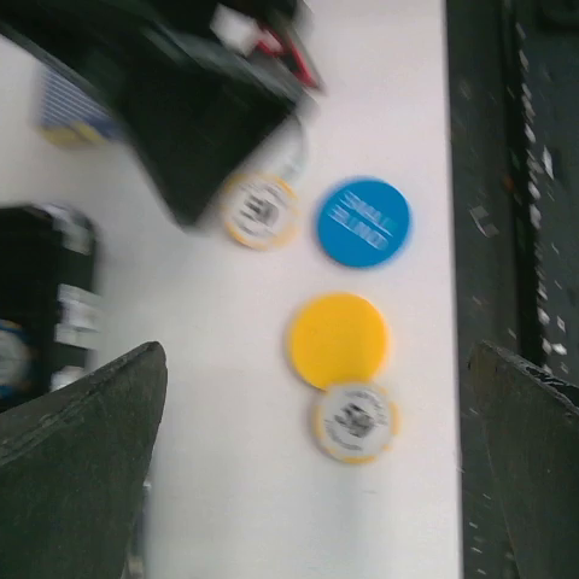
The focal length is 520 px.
1. How far ahead of the fingertips is the yellow button at x=340, y=331, measured along the gripper's pointing direction?
6.8 centimeters
